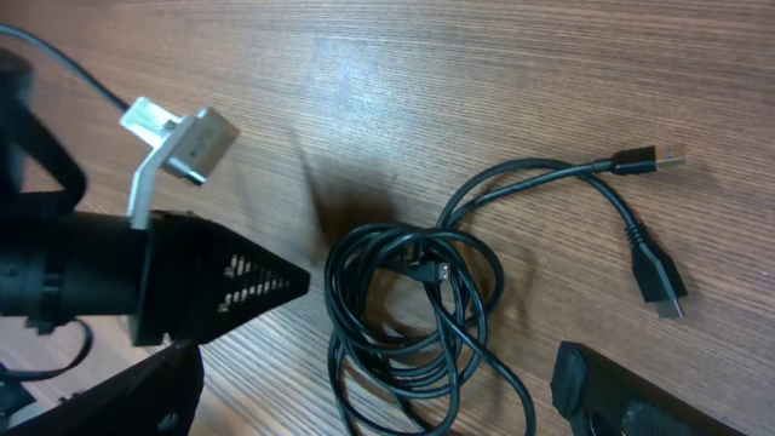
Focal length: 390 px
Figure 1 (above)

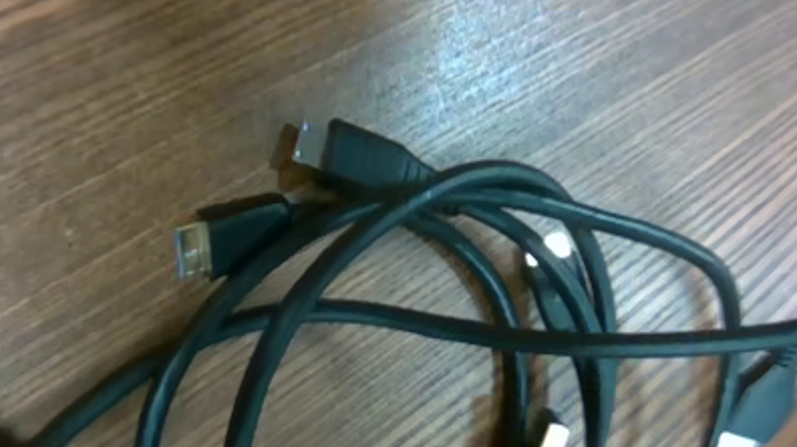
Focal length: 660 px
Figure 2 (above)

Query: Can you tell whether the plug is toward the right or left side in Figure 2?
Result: left
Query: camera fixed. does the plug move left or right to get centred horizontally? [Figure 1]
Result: left
